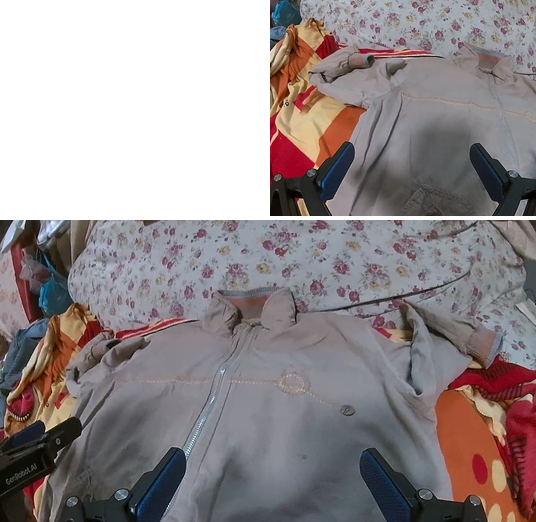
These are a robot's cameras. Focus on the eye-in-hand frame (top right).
**Question:** Let me know the depth of the grey-beige zip jacket at [436, 112]. Use meters.
**Answer:** 0.212m

**Question:** In terms of distance to the camera, which is greater: the point at [391, 80] or the floral quilt at [436, 8]?
**Answer:** The floral quilt at [436, 8]

**Question:** what depth is the point at [509, 146] at
Use meters.
**Answer:** 0.161m

